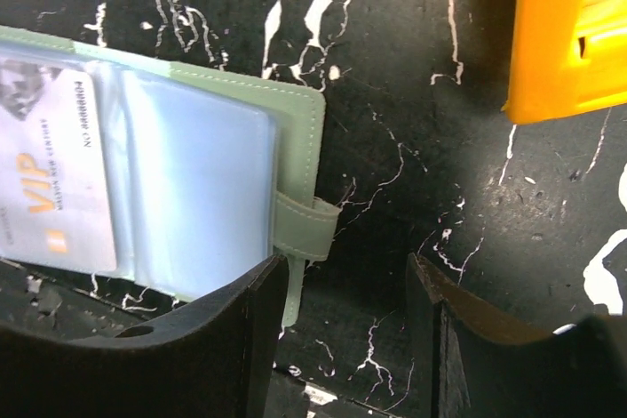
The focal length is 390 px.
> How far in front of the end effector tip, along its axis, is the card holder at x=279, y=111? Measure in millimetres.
38
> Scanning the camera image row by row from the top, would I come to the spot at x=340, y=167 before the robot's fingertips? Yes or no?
Yes.
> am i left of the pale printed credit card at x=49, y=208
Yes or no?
No.
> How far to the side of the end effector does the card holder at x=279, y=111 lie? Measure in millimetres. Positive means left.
23
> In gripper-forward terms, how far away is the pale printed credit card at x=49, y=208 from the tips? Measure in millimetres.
26
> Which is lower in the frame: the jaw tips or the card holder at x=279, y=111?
The jaw tips.
